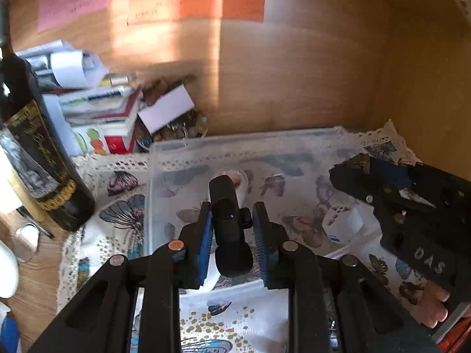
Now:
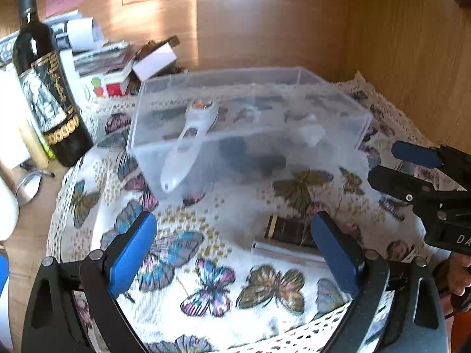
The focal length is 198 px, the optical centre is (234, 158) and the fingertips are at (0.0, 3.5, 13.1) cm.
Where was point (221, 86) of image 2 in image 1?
[245, 141]
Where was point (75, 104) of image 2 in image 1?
[69, 164]
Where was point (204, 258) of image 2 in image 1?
out of view
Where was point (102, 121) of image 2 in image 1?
[103, 178]
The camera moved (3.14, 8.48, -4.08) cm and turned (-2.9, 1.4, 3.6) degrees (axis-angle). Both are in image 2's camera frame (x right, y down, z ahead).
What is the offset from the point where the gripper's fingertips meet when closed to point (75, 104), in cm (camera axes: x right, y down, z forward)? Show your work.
In image 1: (69, 164)
Lens distortion: too large to triangulate
Depth ≈ 20.3 cm
Right of the camera ≈ -22.2 cm
Down from the camera ≈ -7.5 cm
From the fingertips = (right, down, depth) - fingertips = (-22.2, -7.5, 20.3) - (0.0, 3.5, 13.1) = (-22.2, -11.0, 7.2) cm
Between the fingers? no
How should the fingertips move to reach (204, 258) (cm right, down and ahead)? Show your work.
In image 1: out of view, so can't triangulate
Depth ≈ 14.5 cm
Right of the camera ≈ -2.4 cm
Down from the camera ≈ 8.1 cm
From the fingertips = (right, down, depth) - fingertips = (-2.4, 8.1, 14.5) - (0.0, 3.5, 13.1) = (-2.4, 4.6, 1.4) cm
Between the fingers? no
